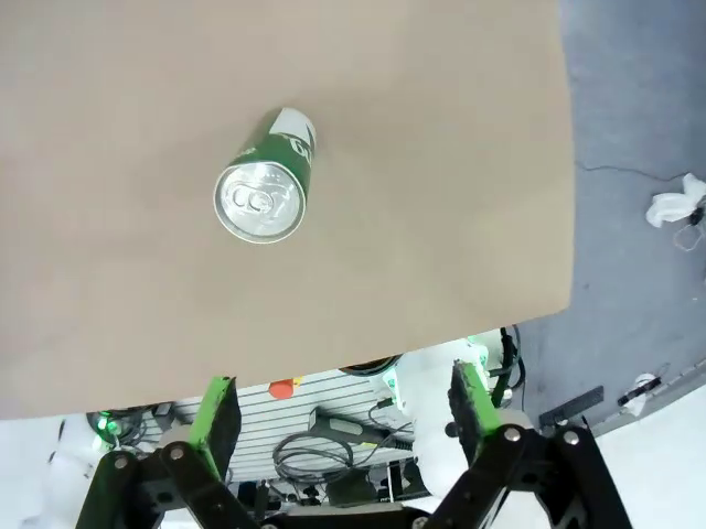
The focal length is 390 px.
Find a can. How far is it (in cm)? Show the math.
Position in the image: (260, 193)
Opposite edges: (240, 152), (306, 203)
Size in pixels = √((306 − 240)² + (203 − 152)²) = 83 px
Physical size ≈ 4.8 cm
Distance = focal length × physical size ÷ size in pixels = 390 × 4.8 ÷ 83 = 22.6 cm
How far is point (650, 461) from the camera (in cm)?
203.0
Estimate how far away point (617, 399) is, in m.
2.247
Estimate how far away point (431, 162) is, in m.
0.340
